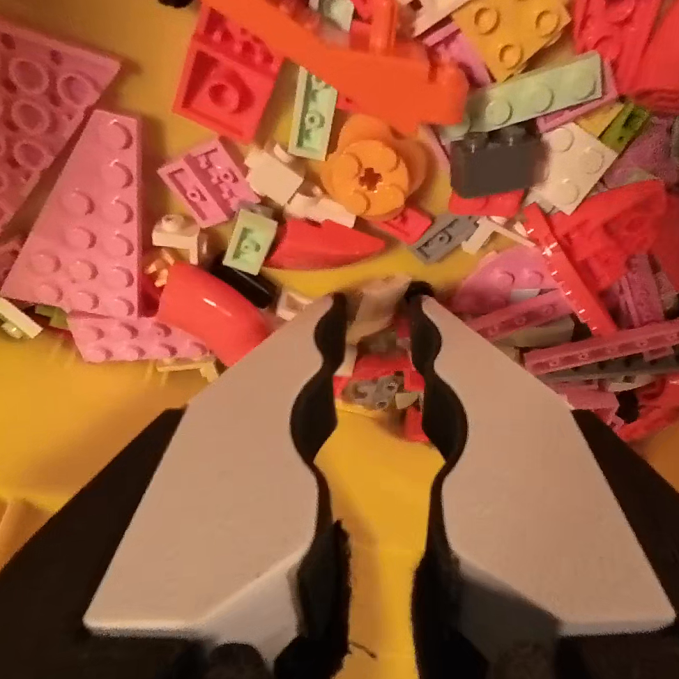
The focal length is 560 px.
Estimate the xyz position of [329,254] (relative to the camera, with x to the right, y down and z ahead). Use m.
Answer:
(-0.001, -0.019, 0.131)

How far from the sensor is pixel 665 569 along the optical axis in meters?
0.07

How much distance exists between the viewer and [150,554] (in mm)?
72

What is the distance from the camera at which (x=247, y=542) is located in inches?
2.87

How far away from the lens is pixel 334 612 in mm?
135

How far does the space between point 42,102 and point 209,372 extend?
75 millimetres

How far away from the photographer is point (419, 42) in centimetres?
10.5

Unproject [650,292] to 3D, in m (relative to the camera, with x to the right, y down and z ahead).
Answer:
(0.084, -0.012, 0.144)

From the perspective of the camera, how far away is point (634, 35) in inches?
4.11

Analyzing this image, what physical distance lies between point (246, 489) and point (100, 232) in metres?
0.07

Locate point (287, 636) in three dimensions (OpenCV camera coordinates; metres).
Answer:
(-0.006, 0.038, 0.071)

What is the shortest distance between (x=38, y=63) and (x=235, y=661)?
0.356 ft

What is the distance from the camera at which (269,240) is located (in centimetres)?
12.7

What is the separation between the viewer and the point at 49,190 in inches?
5.23

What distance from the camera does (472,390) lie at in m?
0.10
